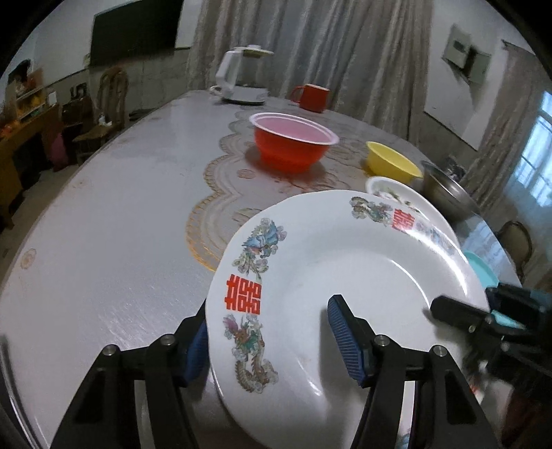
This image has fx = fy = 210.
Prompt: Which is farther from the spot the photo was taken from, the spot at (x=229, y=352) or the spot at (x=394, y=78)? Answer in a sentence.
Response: The spot at (x=394, y=78) is the more distant one.

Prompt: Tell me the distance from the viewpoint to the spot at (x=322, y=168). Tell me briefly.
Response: Looks like 29.5 cm.

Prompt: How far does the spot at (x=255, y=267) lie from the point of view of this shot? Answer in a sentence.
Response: The depth is 11.9 cm.

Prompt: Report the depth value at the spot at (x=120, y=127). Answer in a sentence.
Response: I'd estimate 139.9 cm.

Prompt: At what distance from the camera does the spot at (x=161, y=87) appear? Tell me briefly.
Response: Estimated at 132.9 cm.

